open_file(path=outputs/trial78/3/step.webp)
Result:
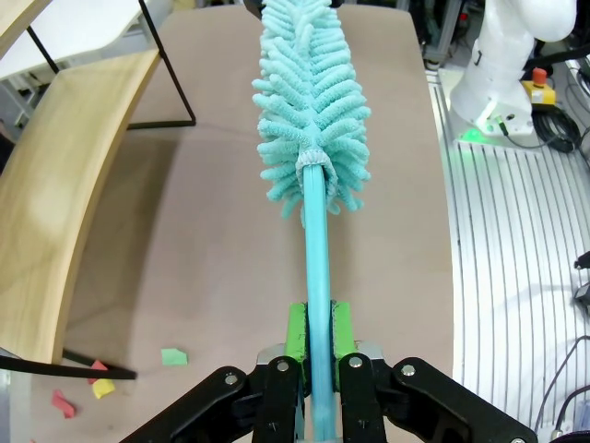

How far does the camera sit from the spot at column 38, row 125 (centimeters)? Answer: Around 34.5 cm.
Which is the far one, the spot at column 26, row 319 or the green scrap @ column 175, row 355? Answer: The green scrap @ column 175, row 355, I'd say.
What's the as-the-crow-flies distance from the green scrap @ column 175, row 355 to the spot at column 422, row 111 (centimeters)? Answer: About 52.5 cm.
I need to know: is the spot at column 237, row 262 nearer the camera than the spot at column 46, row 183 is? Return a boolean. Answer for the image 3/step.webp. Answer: false
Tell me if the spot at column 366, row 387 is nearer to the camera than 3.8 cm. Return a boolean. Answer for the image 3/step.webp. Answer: false
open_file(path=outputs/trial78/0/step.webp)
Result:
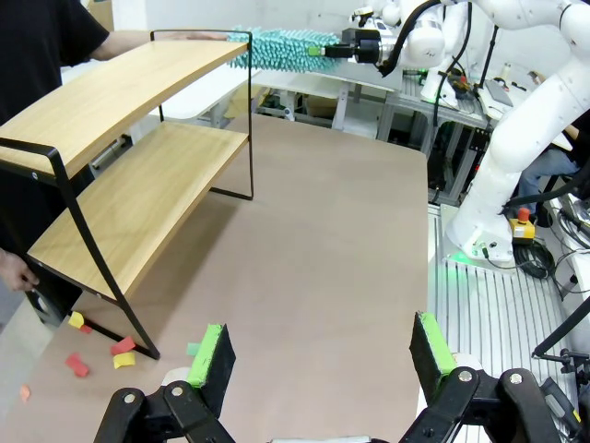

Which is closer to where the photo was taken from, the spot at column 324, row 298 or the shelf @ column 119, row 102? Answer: The shelf @ column 119, row 102 is in front.
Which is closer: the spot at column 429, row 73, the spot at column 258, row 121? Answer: That would be the spot at column 258, row 121.
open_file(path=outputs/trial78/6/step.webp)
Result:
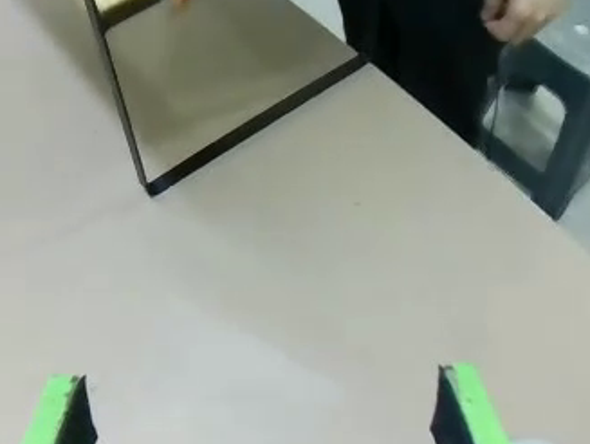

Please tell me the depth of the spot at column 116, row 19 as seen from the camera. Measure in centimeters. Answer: It's roughly 31.4 cm from the lens.
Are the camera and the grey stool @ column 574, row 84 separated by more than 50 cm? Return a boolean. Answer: true
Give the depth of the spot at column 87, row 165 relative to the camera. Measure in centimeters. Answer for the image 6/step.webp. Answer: The depth is 45.4 cm.
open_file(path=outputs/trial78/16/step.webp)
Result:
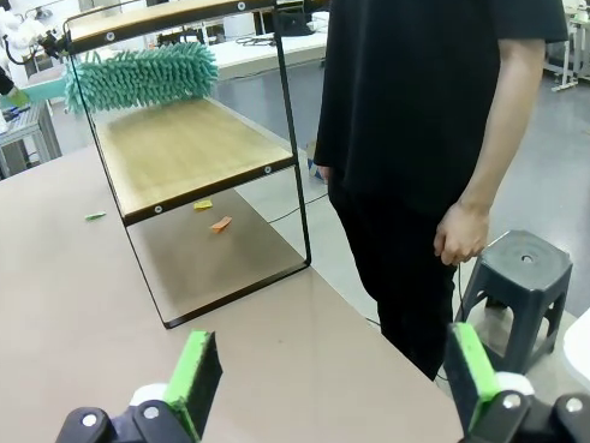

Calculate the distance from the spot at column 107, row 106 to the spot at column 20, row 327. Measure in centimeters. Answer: Around 40.0 cm.
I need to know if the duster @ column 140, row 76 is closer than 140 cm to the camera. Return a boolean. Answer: true
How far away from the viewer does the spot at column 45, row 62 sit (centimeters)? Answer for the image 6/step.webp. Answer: I'd estimate 50.8 cm.
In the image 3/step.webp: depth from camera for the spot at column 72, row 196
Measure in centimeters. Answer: That's 28.8 cm.
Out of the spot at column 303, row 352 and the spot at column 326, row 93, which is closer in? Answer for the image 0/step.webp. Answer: That's the spot at column 303, row 352.
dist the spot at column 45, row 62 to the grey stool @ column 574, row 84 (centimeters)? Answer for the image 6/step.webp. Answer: That's roughly 94.9 cm.
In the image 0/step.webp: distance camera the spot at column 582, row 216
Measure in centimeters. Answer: That's 83.6 cm.
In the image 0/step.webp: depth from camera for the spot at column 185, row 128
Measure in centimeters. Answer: That's 63.1 cm.
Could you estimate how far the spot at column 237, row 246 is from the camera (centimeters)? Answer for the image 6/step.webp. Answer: Close to 42.3 cm.
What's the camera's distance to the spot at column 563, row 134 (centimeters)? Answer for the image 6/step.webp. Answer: 118.5 cm from the camera.
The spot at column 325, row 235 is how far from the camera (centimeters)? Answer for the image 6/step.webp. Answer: That's 42.8 cm.
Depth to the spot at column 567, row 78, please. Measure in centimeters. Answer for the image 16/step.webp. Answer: 354.1 cm.
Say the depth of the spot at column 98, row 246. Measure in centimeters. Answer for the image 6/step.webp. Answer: Looks like 42.1 cm.
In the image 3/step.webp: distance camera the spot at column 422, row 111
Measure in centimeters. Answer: About 51.6 cm from the camera.
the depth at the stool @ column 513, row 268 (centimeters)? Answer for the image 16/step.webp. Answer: Looks like 110.6 cm.
